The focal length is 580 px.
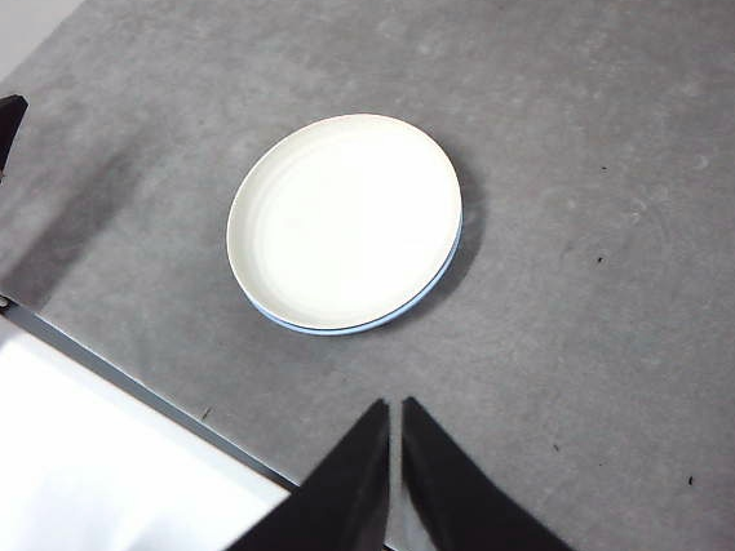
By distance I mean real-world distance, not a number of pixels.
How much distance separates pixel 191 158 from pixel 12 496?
0.34 meters

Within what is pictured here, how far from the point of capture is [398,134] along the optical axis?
511mm

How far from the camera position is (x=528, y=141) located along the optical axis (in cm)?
50.8

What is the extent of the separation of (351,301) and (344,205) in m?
0.10

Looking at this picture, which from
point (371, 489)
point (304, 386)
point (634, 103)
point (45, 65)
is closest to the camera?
point (371, 489)

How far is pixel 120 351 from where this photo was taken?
52.0cm

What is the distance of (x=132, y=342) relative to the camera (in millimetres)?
522

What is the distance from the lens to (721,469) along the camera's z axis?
35.3cm

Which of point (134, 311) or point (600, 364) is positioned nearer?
point (600, 364)

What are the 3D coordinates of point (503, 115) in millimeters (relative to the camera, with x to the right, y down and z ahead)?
(124, -147, 529)

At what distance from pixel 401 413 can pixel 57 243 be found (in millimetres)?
404

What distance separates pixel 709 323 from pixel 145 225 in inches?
19.69

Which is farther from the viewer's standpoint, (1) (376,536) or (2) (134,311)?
(2) (134,311)

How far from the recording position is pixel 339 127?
21.38 inches

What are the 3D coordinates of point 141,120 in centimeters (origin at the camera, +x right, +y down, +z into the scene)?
(-25.0, -17.2, 66.1)

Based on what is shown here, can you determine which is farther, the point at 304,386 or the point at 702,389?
the point at 304,386

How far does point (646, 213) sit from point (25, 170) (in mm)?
644

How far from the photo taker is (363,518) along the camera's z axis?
8.4 centimetres

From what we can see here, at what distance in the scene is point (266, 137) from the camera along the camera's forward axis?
599mm

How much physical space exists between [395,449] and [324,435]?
0.184 feet

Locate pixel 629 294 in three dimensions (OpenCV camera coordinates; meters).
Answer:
(0.192, 0.014, 0.420)

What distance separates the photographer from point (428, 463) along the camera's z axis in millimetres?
92

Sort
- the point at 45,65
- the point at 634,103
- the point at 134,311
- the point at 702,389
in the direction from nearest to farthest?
the point at 702,389, the point at 634,103, the point at 134,311, the point at 45,65
